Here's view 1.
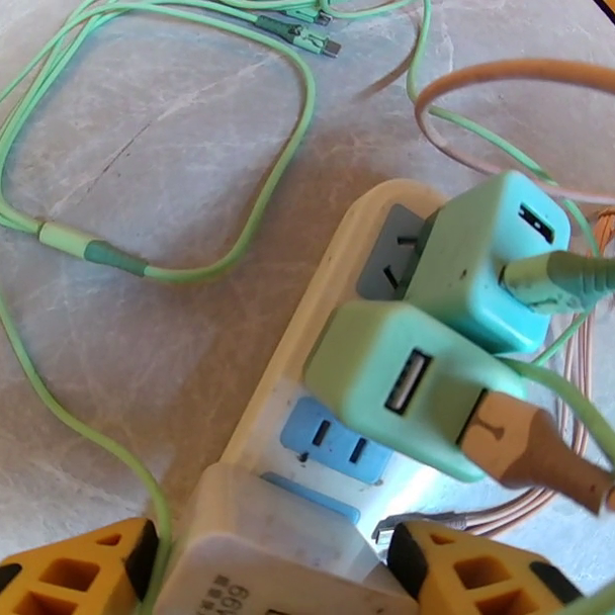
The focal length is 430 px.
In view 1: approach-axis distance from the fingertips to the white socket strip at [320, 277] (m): 0.065
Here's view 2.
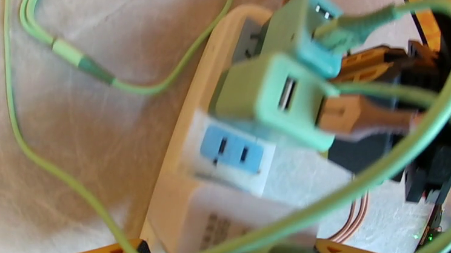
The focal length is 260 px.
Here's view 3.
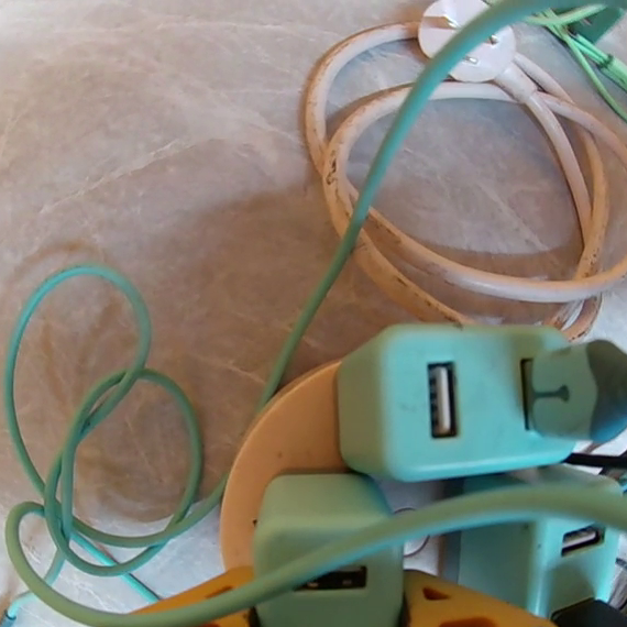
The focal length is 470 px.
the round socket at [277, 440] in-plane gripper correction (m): 0.012 left; 0.021 up
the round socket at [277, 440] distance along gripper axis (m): 0.022
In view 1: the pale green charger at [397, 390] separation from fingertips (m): 0.043
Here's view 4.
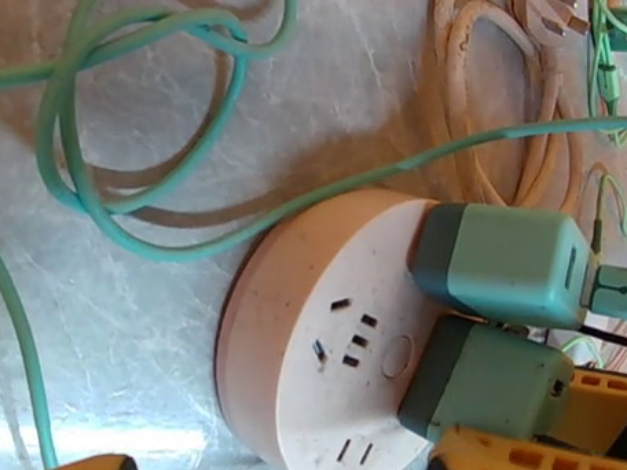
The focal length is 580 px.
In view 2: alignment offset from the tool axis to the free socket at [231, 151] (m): 0.002 right; 0.015 up
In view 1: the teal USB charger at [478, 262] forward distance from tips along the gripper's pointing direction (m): 0.020
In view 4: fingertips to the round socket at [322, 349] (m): 0.056
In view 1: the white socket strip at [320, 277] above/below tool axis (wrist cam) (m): 0.037 up
